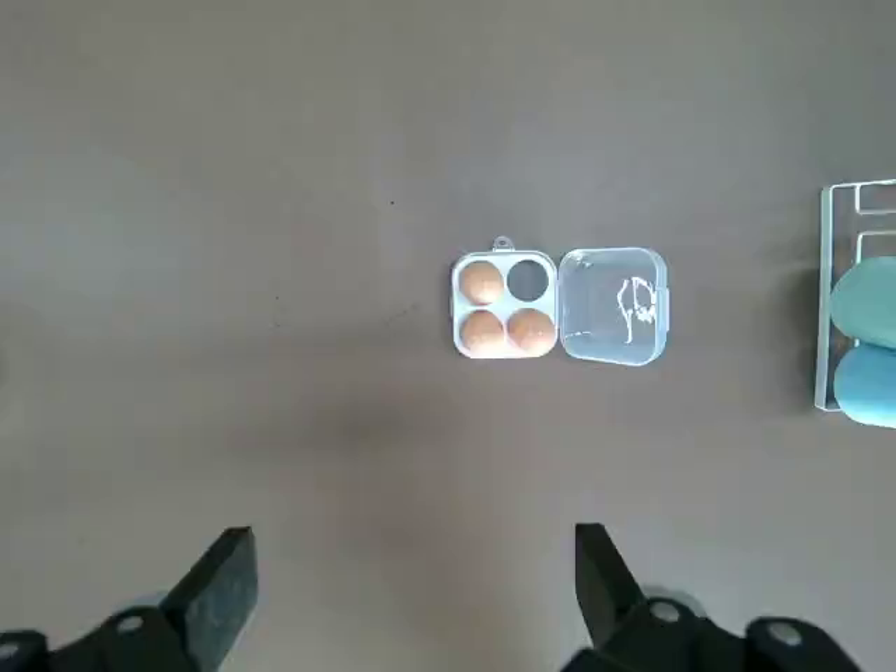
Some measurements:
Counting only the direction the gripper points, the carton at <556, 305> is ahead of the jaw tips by 38.2cm.
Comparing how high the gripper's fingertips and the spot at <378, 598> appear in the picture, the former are higher.
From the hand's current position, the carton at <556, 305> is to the right.
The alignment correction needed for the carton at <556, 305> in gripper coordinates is 11.1cm to the right and 4.3cm up.
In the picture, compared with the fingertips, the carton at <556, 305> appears higher.
